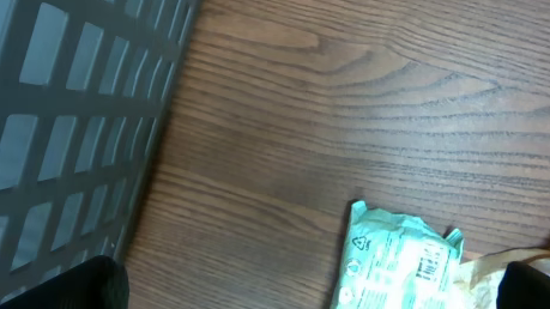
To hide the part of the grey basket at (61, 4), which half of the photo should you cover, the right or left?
Left
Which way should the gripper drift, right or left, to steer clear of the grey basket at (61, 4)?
Right
